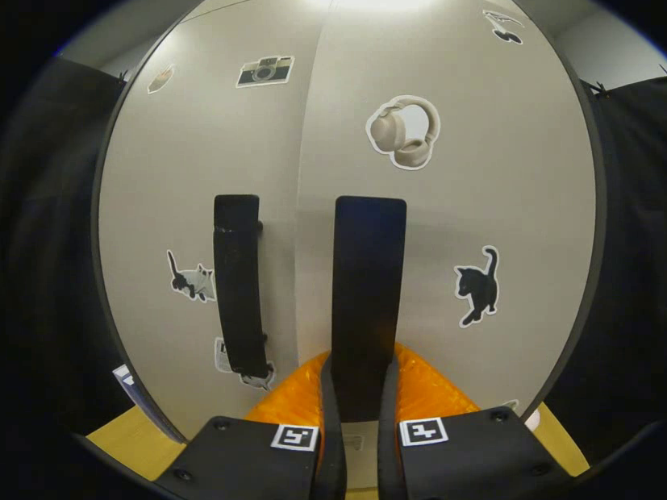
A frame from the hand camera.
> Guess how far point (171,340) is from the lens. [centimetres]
About 20.1 cm.
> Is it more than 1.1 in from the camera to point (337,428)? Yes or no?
Yes.
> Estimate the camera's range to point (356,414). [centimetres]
About 11.9 cm.
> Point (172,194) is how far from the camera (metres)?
About 0.178 m.
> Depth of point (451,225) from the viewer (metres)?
About 0.153 m.
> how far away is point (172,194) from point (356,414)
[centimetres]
About 22.0 cm.
